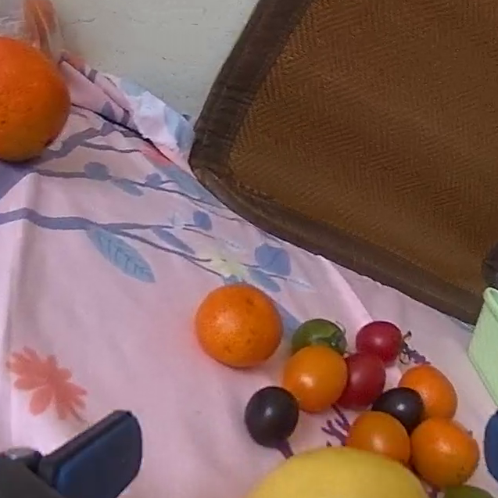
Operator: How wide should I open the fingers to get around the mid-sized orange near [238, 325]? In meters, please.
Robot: 0.043 meters
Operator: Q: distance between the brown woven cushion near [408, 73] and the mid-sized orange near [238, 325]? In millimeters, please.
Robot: 335 millimeters
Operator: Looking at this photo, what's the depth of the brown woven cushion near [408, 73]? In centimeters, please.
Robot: 49.8 centimeters
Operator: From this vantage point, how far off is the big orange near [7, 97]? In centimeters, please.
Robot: 25.4 centimeters
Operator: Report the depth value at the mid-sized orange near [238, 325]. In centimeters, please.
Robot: 26.1 centimeters
